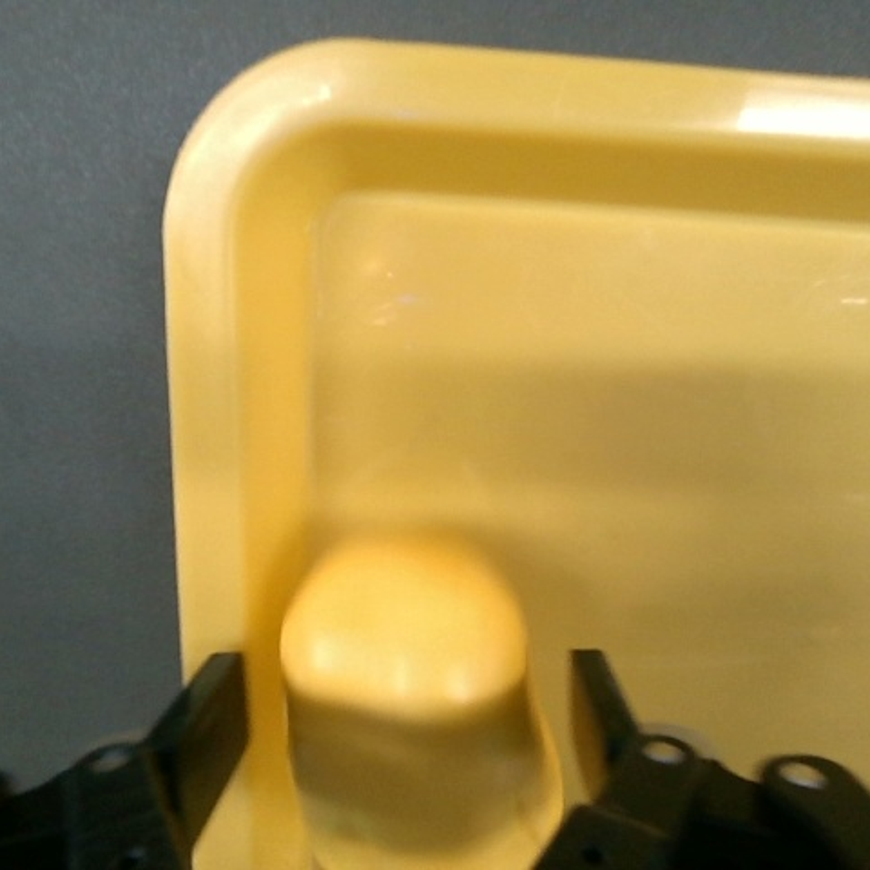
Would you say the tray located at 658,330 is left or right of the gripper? Right
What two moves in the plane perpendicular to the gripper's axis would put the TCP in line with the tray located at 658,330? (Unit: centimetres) 6.1 centimetres to the right and 8.9 centimetres up
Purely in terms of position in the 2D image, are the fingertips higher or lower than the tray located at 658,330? Lower
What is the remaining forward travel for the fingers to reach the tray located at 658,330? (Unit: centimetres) 1.8 centimetres
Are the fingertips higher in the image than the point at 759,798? Yes
